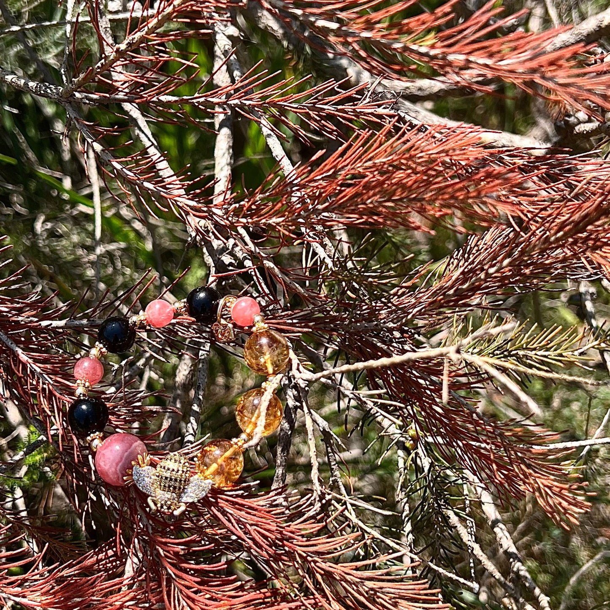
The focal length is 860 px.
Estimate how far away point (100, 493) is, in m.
0.28
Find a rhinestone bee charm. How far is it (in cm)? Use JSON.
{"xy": [168, 483], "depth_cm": 24.7}
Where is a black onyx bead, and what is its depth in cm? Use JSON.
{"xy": [87, 416], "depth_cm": 26.0}
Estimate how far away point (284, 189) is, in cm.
25.1
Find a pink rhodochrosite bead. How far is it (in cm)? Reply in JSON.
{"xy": [117, 457], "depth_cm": 25.3}
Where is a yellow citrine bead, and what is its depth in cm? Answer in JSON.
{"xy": [254, 410], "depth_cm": 27.1}
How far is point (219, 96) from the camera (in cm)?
28.7
